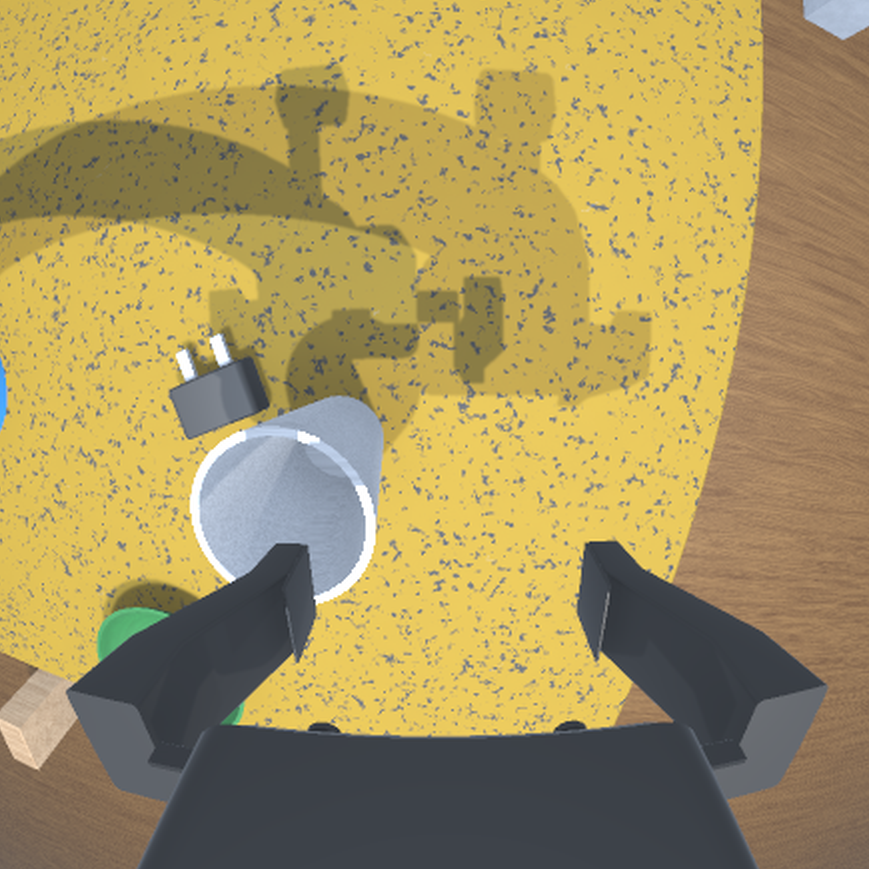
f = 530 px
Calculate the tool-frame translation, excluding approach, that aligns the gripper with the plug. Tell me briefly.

Adjust 0.114 m left and 0.034 m up.

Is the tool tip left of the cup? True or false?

False.

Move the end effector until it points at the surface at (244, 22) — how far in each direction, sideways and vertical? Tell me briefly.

The offset is 0.112 m left and 0.245 m up.

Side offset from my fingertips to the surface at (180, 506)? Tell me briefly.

It comes to 0.158 m left.

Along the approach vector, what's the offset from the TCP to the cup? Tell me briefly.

About 0.099 m, forward only.

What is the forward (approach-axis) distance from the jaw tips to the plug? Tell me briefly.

About 0.116 m.

